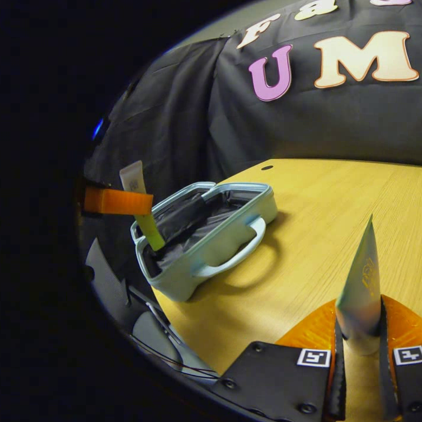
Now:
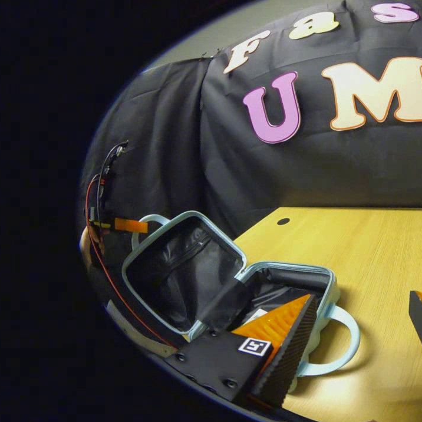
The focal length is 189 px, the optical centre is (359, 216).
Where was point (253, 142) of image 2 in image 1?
[252, 100]
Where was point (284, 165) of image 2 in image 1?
[275, 119]
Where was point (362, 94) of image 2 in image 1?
[345, 59]
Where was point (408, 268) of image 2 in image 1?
[353, 203]
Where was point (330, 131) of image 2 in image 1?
[315, 89]
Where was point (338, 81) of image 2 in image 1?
[327, 50]
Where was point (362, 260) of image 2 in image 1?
[314, 194]
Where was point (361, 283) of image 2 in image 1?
[302, 210]
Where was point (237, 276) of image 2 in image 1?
[202, 194]
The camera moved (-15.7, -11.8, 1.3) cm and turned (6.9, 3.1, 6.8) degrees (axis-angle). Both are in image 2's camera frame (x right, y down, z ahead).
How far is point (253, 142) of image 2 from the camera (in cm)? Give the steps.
In image 1: (252, 100)
Lens distortion: too large to triangulate
Estimated depth ≈ 65.0 cm
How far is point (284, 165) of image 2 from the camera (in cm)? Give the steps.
In image 1: (275, 119)
Lens distortion: too large to triangulate
Estimated depth ≈ 68.9 cm
